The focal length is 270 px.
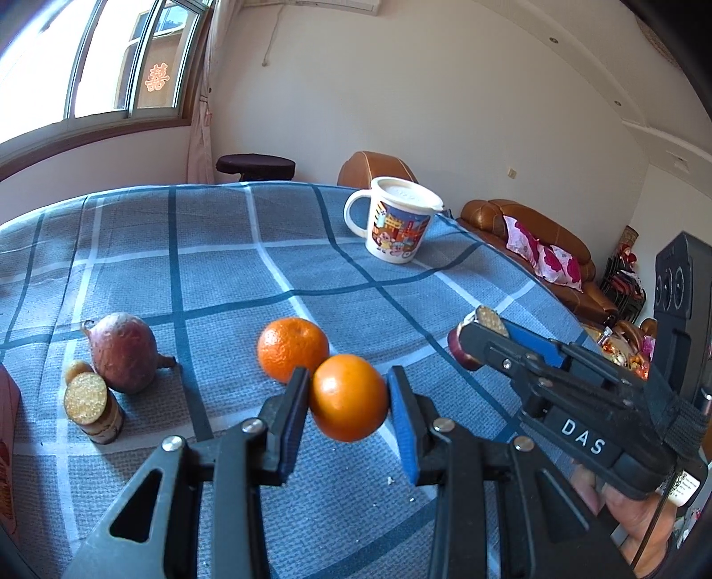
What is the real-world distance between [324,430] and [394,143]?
8.038 ft

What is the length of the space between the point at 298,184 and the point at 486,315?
325 mm

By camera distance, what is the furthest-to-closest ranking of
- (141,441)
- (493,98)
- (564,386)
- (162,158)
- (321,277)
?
(493,98) → (162,158) → (321,277) → (141,441) → (564,386)

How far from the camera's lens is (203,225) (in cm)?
28.2

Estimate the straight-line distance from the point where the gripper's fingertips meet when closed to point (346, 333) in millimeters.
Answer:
96

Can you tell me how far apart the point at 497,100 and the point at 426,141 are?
0.897 meters

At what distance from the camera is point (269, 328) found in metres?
0.169

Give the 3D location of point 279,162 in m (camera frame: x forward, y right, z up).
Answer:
(1.741, -0.500, 1.030)

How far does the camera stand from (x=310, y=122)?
6.247ft

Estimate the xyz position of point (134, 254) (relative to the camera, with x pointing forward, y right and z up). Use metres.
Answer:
(0.224, -0.231, 0.054)

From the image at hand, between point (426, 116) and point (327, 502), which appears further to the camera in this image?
point (426, 116)

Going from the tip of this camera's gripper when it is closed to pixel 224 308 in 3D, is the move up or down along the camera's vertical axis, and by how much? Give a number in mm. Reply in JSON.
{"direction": "up", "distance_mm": 32}

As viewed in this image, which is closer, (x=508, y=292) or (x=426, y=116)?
(x=508, y=292)

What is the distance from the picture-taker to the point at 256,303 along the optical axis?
0.755ft

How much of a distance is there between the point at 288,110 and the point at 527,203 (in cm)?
255.5

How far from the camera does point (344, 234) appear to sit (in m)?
0.381

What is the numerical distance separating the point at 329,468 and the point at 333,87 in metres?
2.467

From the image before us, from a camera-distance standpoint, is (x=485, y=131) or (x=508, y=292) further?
(x=485, y=131)

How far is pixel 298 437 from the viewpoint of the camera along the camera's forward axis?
0.288 feet

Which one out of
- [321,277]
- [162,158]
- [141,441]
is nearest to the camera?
[141,441]

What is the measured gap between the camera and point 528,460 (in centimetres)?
5.5

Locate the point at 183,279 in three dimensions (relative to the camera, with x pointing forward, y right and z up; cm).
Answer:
(22.8, -16.0, 2.4)

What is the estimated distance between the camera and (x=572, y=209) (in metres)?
2.330

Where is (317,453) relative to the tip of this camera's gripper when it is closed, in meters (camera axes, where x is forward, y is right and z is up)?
(0.008, -0.017, -0.050)

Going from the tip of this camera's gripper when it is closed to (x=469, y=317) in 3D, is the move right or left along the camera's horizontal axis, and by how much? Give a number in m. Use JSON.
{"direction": "right", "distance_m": 0.076}

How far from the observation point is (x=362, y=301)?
0.274 metres

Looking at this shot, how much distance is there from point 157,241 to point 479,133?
2.683 m
